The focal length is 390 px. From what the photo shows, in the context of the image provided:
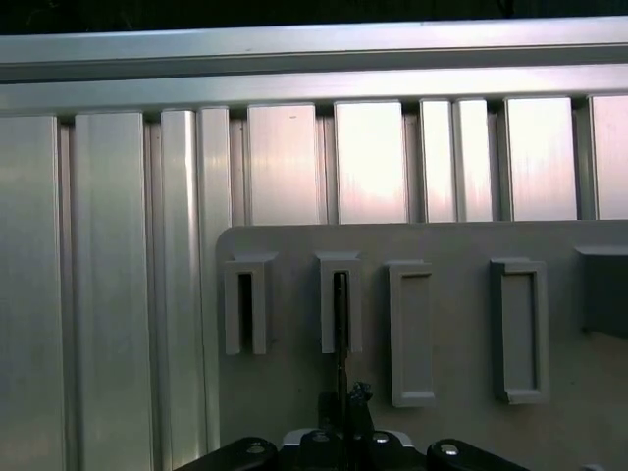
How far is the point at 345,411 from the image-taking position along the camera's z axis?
145mm

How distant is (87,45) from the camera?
17.4 centimetres

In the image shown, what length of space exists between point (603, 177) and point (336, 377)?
15.3 centimetres

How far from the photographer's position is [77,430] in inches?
6.79

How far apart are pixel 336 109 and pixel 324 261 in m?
0.072

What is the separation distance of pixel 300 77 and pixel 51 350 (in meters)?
0.167

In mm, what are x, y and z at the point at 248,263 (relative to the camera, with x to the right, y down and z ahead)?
(-25, 9, 150)

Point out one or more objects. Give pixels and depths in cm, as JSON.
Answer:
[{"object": "grey fixture", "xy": [295, 246], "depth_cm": 16.8}]

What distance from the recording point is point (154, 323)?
174 mm

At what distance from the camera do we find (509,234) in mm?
170

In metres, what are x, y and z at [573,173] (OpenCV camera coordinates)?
(0.120, -0.031, 0.178)

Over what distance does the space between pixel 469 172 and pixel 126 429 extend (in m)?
0.193

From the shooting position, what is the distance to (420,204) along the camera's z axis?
0.588 ft

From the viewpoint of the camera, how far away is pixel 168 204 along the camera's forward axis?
17.5 centimetres

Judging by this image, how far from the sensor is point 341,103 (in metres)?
0.177
